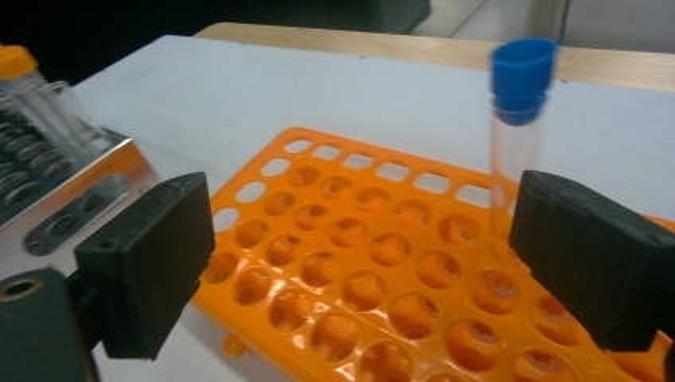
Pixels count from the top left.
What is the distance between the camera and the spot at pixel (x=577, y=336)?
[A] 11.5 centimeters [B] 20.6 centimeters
A

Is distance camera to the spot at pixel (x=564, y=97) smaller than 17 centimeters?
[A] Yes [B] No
B

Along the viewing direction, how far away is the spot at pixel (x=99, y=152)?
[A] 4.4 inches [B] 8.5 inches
B

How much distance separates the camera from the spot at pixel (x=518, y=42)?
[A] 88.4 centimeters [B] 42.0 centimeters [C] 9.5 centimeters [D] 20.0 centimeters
C

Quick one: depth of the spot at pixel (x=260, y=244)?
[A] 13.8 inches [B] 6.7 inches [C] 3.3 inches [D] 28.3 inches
B

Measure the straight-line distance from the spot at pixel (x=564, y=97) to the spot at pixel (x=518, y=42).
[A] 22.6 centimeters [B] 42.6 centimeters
A

